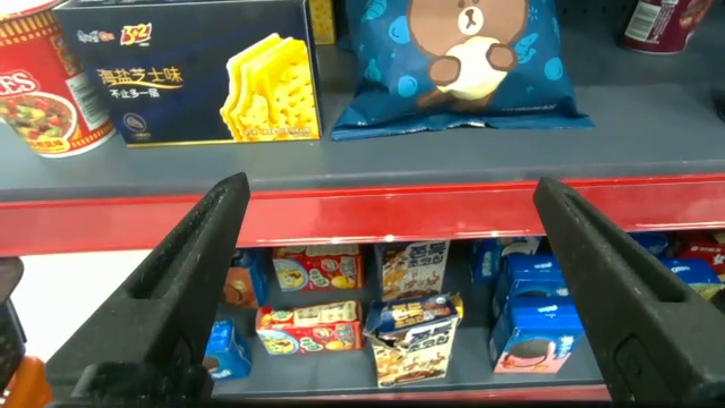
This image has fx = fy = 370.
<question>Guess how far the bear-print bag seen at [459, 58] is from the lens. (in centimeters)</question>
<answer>It's about 26.6 cm away.</answer>
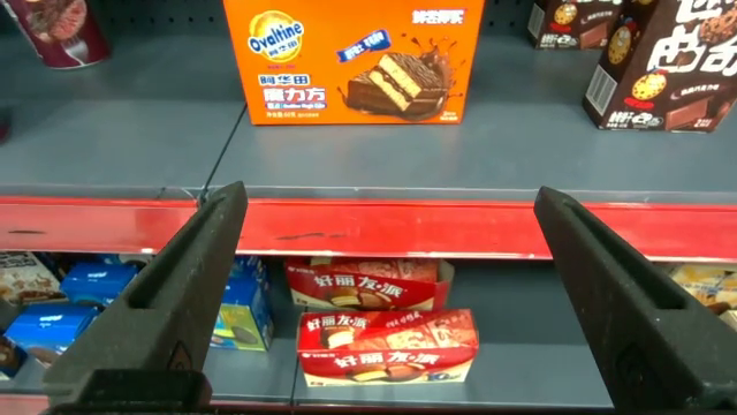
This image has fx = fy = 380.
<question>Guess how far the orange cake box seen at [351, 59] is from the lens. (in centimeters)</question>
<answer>It's about 28.8 cm away.</answer>
